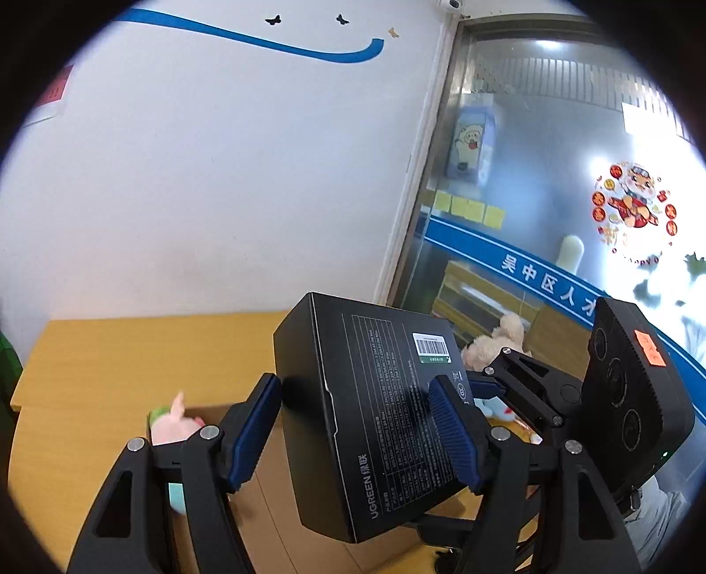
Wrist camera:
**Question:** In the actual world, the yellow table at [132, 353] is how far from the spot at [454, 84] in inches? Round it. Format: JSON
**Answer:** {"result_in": 57}

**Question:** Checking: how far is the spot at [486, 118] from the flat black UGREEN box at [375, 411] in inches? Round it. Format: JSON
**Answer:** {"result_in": 43}

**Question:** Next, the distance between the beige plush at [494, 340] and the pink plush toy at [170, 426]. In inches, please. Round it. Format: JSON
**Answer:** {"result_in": 29}

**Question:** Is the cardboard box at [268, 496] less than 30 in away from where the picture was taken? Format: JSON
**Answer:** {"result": true}

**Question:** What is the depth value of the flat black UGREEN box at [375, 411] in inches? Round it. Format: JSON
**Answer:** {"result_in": 4}

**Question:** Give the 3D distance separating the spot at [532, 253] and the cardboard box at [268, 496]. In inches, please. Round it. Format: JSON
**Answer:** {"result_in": 36}

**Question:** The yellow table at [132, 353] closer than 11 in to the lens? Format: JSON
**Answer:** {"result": false}

